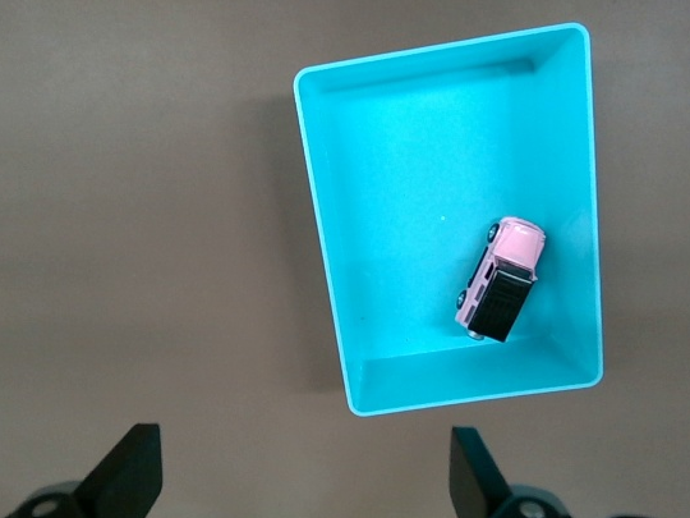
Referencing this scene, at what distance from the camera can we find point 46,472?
2.018ft

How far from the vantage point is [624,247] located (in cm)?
53.5

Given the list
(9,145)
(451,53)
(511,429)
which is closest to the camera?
(451,53)

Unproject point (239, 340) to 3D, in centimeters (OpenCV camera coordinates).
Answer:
(-12.2, 9.4, 56.9)

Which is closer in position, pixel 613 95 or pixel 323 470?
pixel 613 95

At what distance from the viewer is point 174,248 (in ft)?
1.793

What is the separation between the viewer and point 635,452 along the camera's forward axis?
0.588 m

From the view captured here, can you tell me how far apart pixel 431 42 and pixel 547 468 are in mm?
507

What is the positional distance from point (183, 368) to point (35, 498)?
49.1 cm

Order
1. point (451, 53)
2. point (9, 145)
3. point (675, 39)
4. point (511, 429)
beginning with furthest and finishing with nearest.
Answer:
point (511, 429) → point (9, 145) → point (675, 39) → point (451, 53)

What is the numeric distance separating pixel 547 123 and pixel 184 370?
18.74 inches

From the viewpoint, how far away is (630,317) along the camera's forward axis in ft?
1.811

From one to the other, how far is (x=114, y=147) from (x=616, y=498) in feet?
2.346

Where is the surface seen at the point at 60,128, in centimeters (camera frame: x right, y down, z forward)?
(-30.3, -13.9, 52.1)

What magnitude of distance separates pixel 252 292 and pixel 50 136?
272 millimetres

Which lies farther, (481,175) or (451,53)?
(481,175)

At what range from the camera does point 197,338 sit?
0.570 m

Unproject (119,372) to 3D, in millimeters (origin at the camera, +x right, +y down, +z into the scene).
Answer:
(-267, 135, 582)

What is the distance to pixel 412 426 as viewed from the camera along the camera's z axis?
0.588m

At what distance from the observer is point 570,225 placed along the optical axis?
461mm

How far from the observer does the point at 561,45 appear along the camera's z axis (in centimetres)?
42.2

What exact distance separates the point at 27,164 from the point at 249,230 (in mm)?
251
